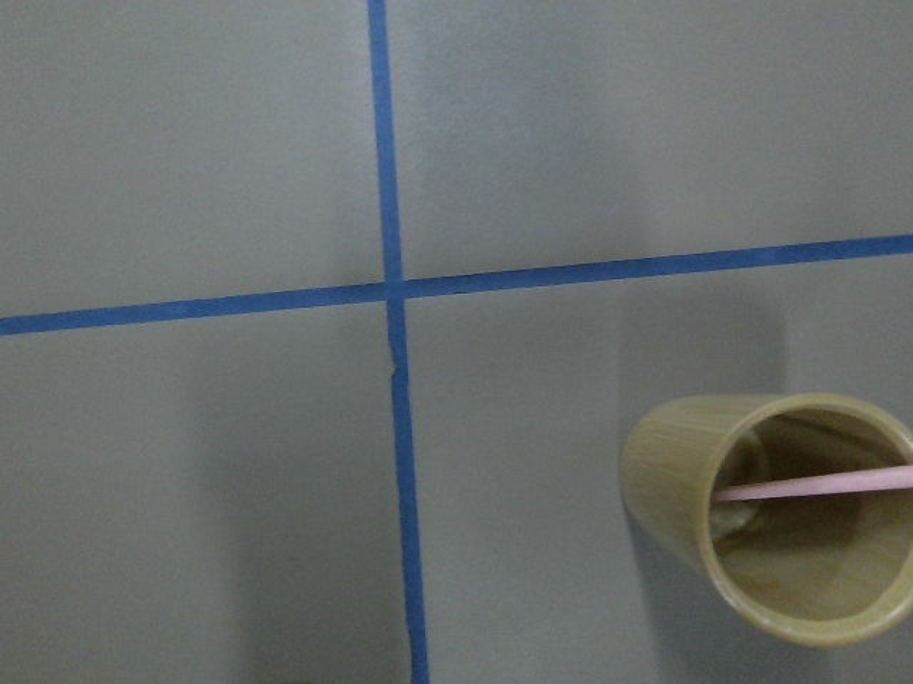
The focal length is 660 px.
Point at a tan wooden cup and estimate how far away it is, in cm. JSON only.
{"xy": [816, 569], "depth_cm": 26.1}
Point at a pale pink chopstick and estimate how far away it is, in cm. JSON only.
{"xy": [882, 478], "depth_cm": 22.8}
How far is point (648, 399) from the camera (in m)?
0.351
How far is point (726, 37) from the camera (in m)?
0.361
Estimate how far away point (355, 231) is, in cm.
36.2
